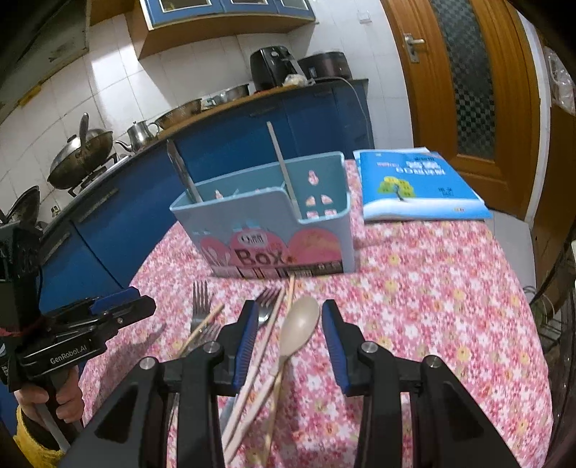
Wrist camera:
<question>I'd like the distance from the camera to the surface at (476, 241). (Unit: metres) Return JSON.</question>
<answer>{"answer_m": 0.197}</answer>
<question>Say whether the surface at (358, 239) sits closer to the lens than the surface at (351, 364) does. Return JSON.</question>
<answer>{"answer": false}</answer>
<question>Work out how far the surface at (106, 249) is from the camera's viewpoint. (Unit: metres) Return JSON.</question>
<answer>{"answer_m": 0.485}</answer>
<question>distance the surface at (358, 239) and the blue book seen at (418, 184)
(Unit: metres) Return JSON.</question>
<answer>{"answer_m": 0.160}</answer>
<question>how far apart the surface at (370, 297) and the surface at (436, 169)
(Unit: metres) Return JSON.</question>
<answer>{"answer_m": 0.324}</answer>
<question>Tell me if the blue book seen at (418, 184) is nearer to the camera than 0.7 m. Return JSON.</question>
<answer>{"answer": true}</answer>
<question>What's the as-the-crow-flies distance from the surface at (476, 241) to the surface at (387, 132) (metres)? Return JSON.</question>
<answer>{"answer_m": 1.365}</answer>
<question>Which is at a greater distance from the camera, the surface at (436, 169) or the surface at (370, 297)? Return JSON.</question>
<answer>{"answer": "surface at (436, 169)"}</answer>
